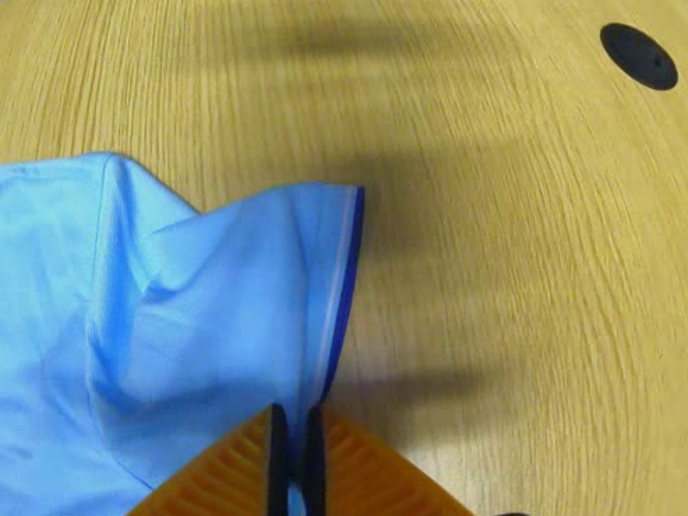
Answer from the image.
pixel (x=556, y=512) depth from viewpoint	14.0cm
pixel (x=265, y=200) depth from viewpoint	15.8cm
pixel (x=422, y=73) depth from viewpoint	18.1cm
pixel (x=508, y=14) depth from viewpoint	19.5cm
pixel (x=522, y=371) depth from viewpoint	15.4cm
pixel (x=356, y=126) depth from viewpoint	17.2cm
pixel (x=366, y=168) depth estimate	16.8cm
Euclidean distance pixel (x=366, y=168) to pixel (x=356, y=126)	2.1cm
